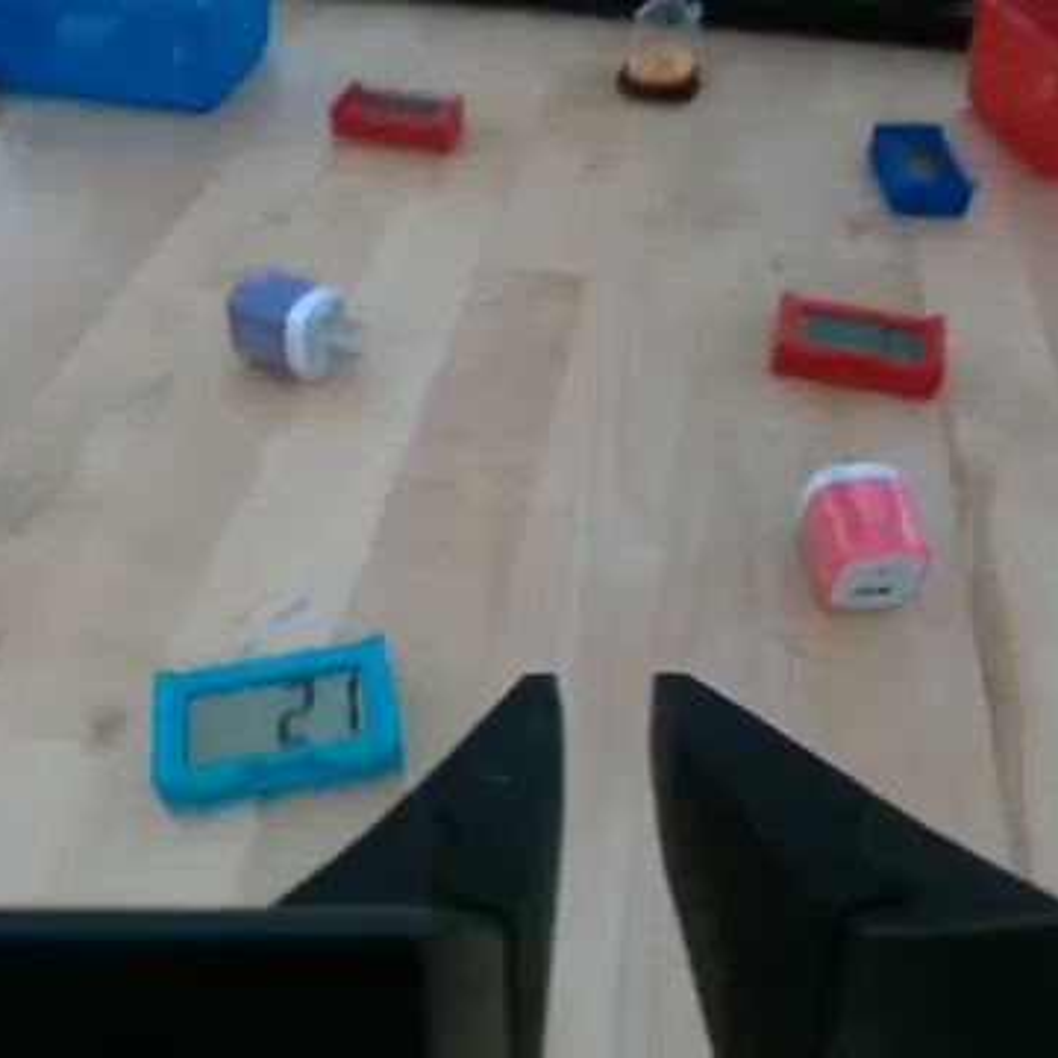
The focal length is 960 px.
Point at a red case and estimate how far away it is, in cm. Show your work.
Pixel: (833, 365)
Edges: (777, 335), (946, 360)
Apparent size = sqrt((946 - 777)**2 + (360 - 335)**2) = 171 px
Actual size ~ 6.2 cm
Depth = focal length * actual size / apparent size = 960 * 6.2 / 171 = 34.8 cm
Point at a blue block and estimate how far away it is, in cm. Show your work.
Pixel: (924, 180)
Edges: (874, 170), (962, 170)
Apparent size = 962 - 874 = 88 px
Actual size ~ 3.9 cm
Depth = focal length * actual size / apparent size = 960 * 3.9 / 88 = 42.5 cm
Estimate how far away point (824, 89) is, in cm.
52.7
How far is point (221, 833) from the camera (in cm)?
24.0
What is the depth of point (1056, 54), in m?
0.431
